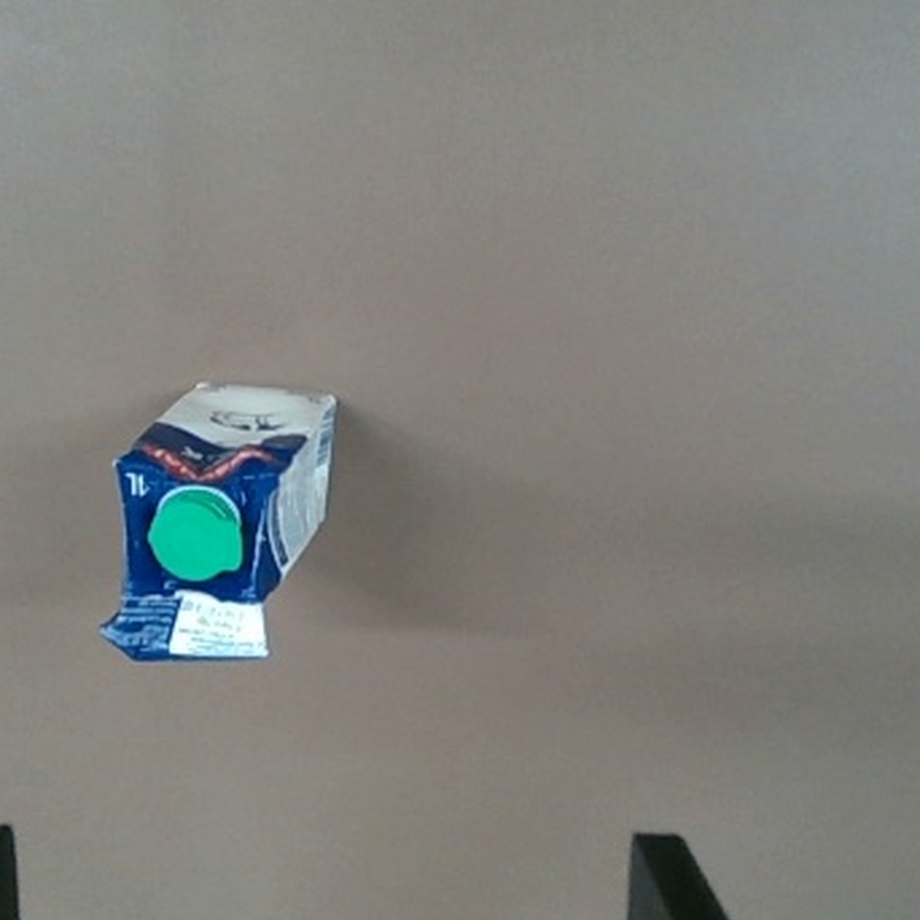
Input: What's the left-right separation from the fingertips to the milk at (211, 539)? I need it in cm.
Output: left 5.5 centimeters
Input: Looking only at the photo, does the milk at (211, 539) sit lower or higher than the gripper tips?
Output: higher
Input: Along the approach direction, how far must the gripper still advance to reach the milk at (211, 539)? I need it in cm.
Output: roughly 21.0 centimeters
